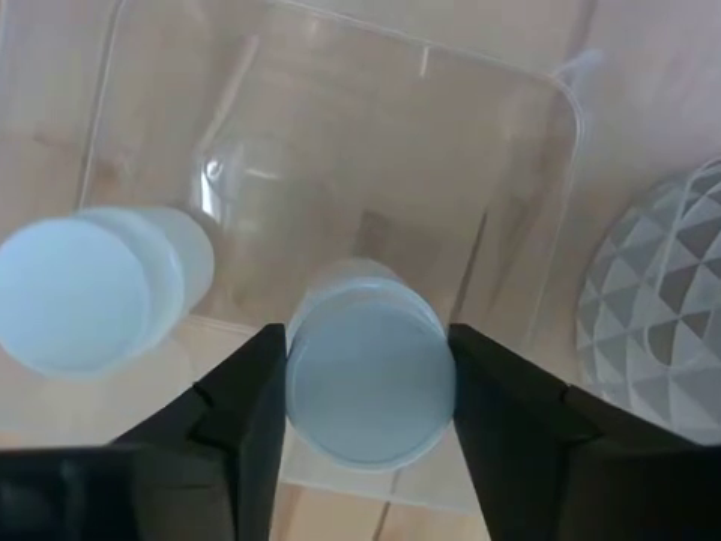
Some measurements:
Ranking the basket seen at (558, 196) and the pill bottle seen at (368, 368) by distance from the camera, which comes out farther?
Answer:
the basket
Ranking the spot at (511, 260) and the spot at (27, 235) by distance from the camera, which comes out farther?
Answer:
the spot at (511, 260)
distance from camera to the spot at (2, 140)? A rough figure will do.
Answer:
roughly 163mm
